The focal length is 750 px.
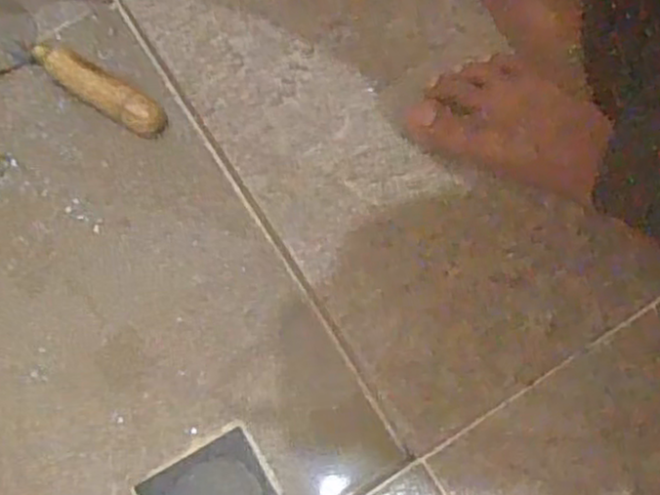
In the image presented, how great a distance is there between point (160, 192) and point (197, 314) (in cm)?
11.7

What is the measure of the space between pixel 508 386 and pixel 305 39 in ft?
1.041

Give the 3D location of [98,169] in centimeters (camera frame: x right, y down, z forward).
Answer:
(-21.0, -7.1, 67.6)

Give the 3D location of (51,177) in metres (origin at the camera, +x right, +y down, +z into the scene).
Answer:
(-0.253, -0.064, 0.676)

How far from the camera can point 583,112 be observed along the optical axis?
55.5cm

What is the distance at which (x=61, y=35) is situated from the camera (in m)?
0.715

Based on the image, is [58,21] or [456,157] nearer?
[456,157]

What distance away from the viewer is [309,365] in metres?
0.638

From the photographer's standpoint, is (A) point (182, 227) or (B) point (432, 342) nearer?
(B) point (432, 342)

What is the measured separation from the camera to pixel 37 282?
0.656 meters

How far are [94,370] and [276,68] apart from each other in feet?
0.971

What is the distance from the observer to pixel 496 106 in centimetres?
57.3

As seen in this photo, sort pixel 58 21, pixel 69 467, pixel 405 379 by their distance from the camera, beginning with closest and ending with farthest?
pixel 405 379, pixel 69 467, pixel 58 21

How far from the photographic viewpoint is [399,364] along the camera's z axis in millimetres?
551

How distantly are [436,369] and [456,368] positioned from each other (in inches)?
0.56

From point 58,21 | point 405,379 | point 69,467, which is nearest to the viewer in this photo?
point 405,379

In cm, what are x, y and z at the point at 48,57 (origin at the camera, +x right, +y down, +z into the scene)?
(-25.3, -17.1, 66.9)

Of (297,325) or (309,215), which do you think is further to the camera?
(297,325)

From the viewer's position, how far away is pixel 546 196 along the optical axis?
57.0 cm

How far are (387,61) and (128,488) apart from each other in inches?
16.02

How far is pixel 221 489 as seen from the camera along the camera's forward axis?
2.010 feet

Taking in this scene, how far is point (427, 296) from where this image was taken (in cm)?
56.6

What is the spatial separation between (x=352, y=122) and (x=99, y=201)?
0.803 feet
